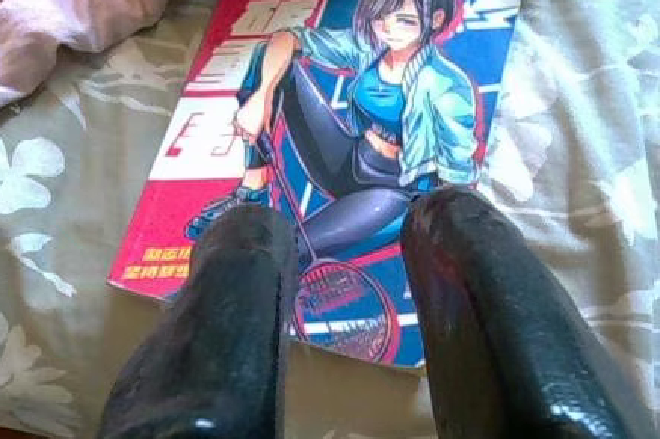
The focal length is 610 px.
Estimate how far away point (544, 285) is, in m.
0.070
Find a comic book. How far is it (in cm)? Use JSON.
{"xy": [340, 92], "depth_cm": 28.8}
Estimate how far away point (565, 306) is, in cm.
6.9
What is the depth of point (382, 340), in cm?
25.9
